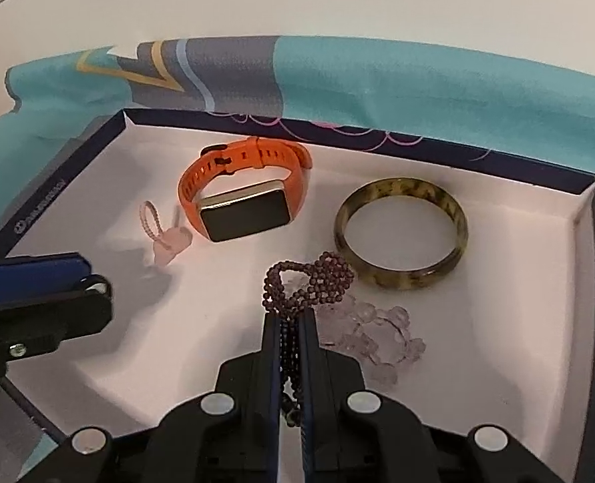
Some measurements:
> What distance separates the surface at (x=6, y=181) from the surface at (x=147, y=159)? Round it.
16 cm
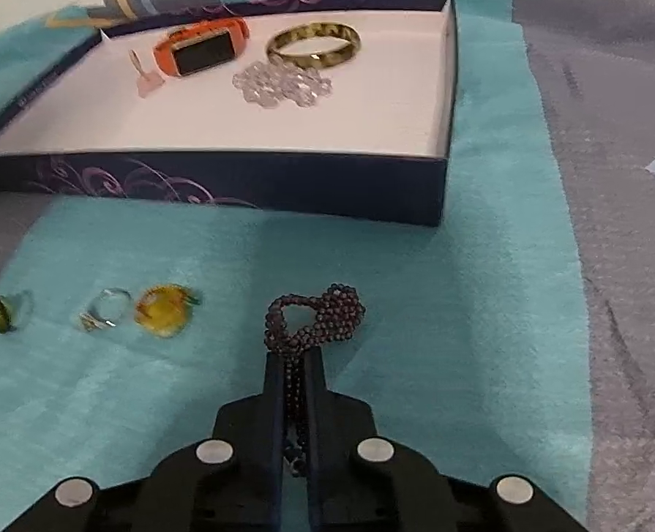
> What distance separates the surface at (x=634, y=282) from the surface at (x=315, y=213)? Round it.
13 cm
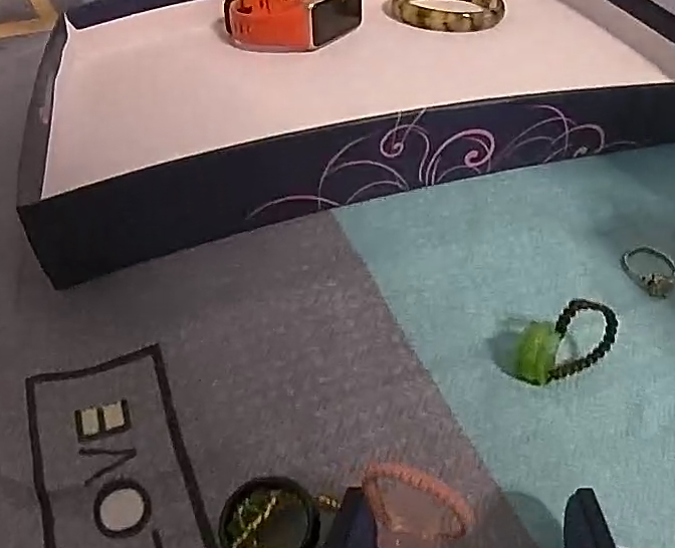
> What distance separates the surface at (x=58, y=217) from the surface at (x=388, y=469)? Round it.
11 cm
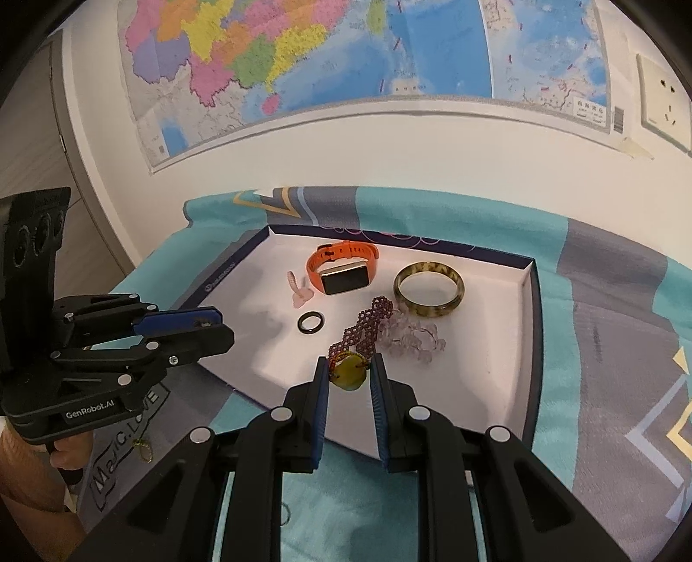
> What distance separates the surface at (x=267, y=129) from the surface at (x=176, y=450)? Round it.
39 cm
